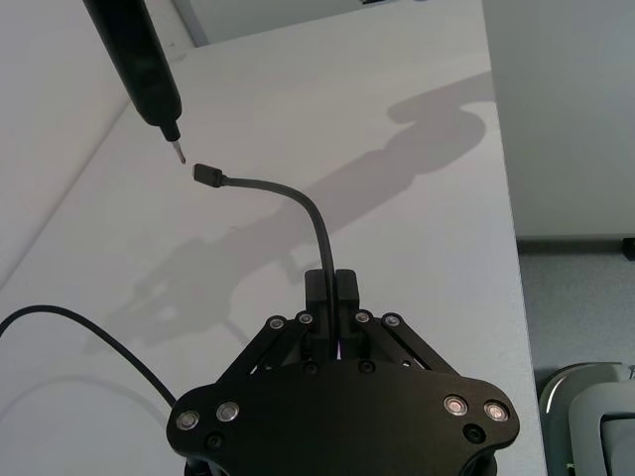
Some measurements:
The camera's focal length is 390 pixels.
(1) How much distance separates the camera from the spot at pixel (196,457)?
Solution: 9.8 centimeters
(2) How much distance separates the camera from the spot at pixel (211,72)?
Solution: 69.1 centimeters
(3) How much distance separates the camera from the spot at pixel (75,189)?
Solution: 54.8 centimeters
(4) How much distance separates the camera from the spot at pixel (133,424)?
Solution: 29.7 centimeters
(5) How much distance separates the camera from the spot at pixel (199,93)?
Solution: 65.1 centimeters
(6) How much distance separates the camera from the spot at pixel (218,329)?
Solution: 33.3 centimeters
